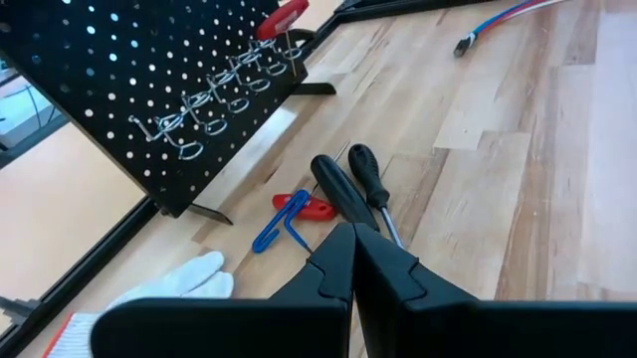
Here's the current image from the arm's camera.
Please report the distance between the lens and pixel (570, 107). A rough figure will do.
It's roughly 0.33 metres from the lens.
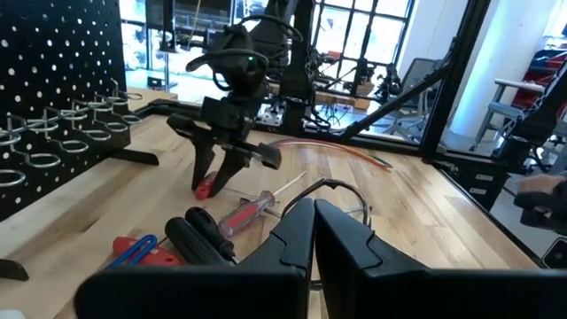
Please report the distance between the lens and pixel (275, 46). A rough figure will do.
It's roughly 0.45 metres from the lens.
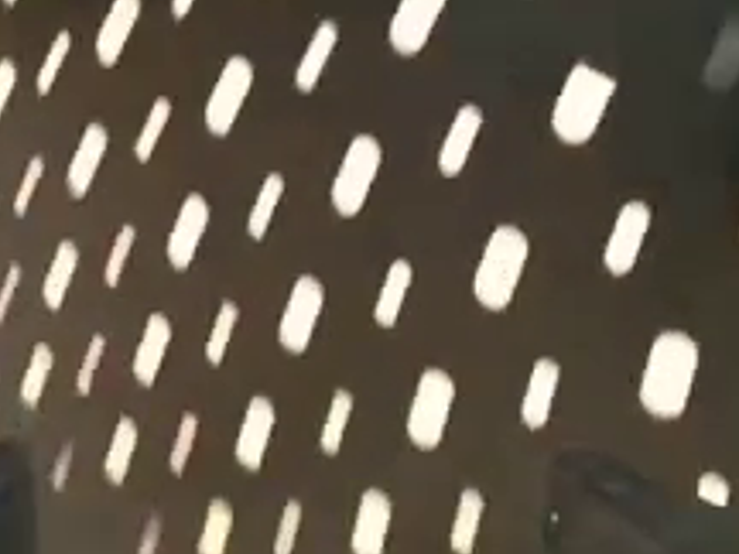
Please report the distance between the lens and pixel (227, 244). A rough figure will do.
It's roughly 0.19 metres from the lens.
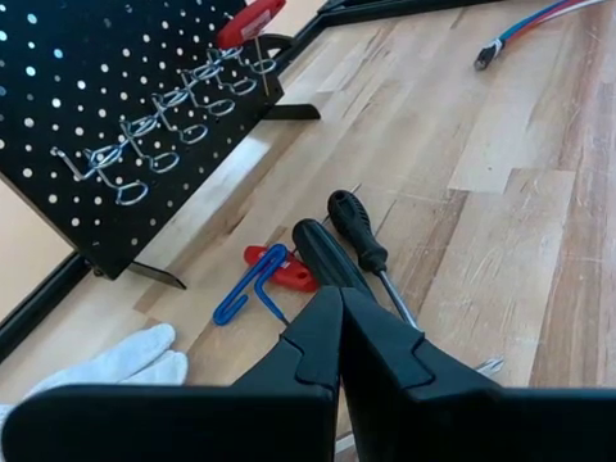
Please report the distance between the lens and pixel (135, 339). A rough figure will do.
It's roughly 0.33 metres from the lens.
